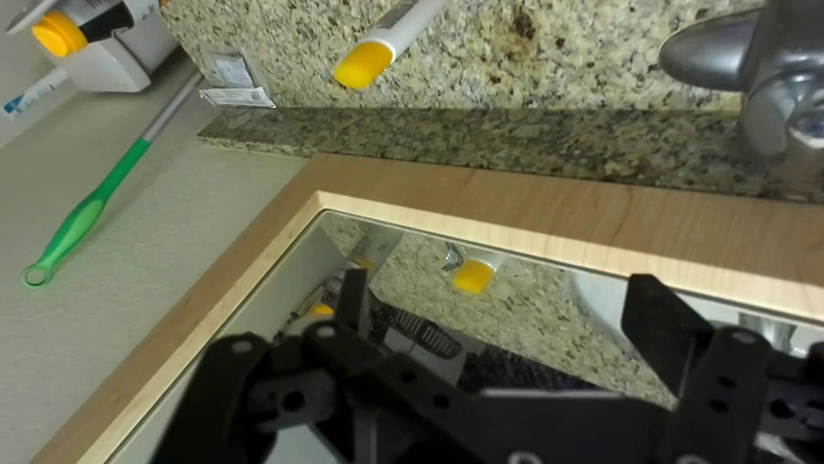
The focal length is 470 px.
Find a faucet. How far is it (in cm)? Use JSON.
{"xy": [750, 52], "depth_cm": 26.2}
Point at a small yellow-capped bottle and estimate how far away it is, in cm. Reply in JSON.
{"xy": [384, 42], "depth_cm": 33.2}
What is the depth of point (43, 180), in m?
0.993
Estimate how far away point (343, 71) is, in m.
0.333
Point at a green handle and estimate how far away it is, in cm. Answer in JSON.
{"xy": [78, 223], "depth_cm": 64.8}
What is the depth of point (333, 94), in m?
0.567
